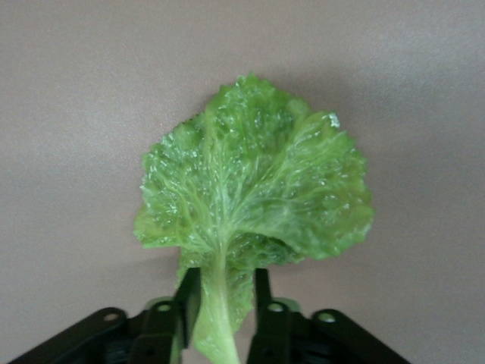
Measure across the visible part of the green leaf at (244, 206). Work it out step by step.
True size ≈ 12.6 cm
Endpoints: (177, 273), (335, 116)
Size in the image = sqrt((335 - 177)^2 + (273 - 116)^2) = 223 px
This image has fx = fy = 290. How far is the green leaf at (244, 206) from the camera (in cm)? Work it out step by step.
Depth = focal length * true size / size in the image = 290 * 12.6 / 223 = 16.4 cm
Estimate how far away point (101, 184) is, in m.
0.174
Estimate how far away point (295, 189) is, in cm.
15.6
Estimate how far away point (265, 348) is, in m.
0.087
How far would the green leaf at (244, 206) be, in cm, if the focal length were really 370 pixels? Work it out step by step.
Depth = focal length * true size / size in the image = 370 * 12.6 / 223 = 20.9 cm
